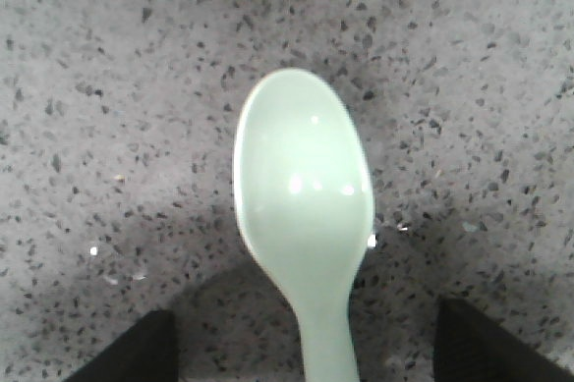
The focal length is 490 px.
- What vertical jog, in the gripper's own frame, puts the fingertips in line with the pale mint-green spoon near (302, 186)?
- The up/down offset of the pale mint-green spoon near (302, 186) from the tool axis, in the gripper's frame, is 1.4 inches up.
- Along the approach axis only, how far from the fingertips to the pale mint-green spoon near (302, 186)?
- Ignoring sideways offset, the pale mint-green spoon near (302, 186) is ahead of the fingertips along the gripper's axis by 0.3 inches.
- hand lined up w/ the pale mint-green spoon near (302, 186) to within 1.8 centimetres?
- No.
